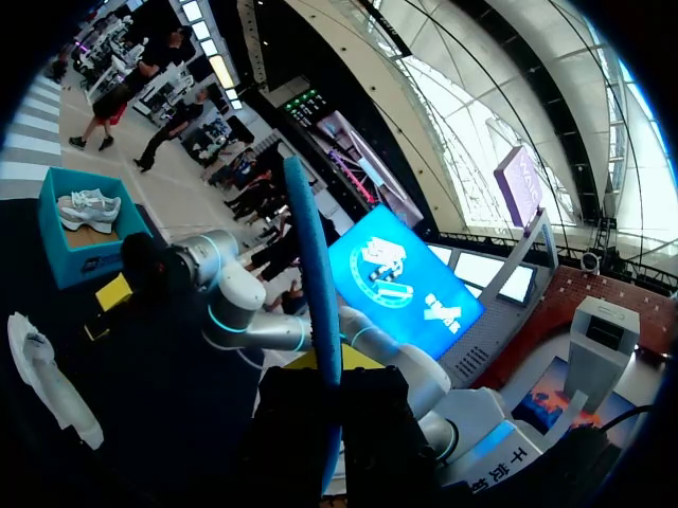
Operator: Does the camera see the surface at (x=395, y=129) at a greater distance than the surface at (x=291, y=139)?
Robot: No.
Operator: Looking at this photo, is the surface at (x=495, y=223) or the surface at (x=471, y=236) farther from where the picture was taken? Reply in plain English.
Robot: Of the two, the surface at (x=495, y=223) and the surface at (x=471, y=236), the farther is the surface at (x=471, y=236).
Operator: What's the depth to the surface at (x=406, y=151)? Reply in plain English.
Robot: Along the camera's viewing axis, the surface at (x=406, y=151) is 529 cm out.
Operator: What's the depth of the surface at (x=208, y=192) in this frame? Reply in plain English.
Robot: The surface at (x=208, y=192) appears at a camera distance of 475 cm.
